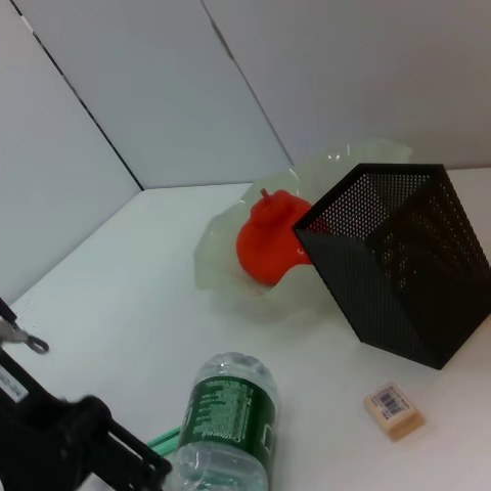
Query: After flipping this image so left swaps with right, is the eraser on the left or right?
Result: left
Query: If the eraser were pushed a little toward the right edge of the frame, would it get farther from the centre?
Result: yes
